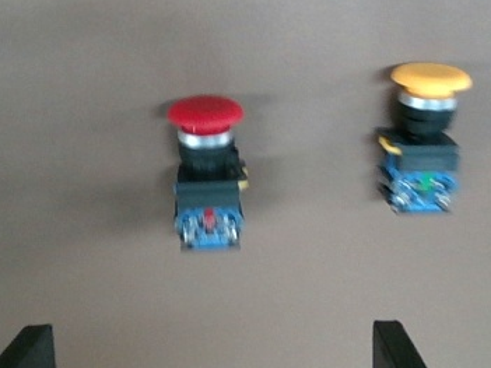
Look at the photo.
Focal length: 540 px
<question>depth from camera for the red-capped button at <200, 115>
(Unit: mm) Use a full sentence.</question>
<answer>The picture puts the red-capped button at <200, 115> at a depth of 270 millimeters.</answer>
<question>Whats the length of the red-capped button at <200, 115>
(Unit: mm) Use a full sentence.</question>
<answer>Measured along its longest side, the red-capped button at <200, 115> is about 37 millimeters.</answer>
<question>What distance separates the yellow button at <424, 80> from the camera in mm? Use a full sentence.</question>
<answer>The picture puts the yellow button at <424, 80> at a depth of 271 millimeters.</answer>
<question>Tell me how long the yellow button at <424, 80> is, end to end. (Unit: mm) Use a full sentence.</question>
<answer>Based on the photo, the length of the yellow button at <424, 80> is estimated at 37 millimeters.</answer>
